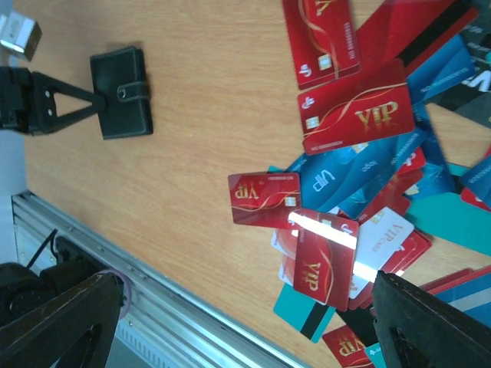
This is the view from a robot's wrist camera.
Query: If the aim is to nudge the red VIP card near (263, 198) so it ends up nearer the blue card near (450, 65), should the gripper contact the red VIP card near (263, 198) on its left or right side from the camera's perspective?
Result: left
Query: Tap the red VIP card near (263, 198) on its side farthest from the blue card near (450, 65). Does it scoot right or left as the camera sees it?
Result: right
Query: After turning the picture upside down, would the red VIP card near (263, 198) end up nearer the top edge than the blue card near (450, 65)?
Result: yes
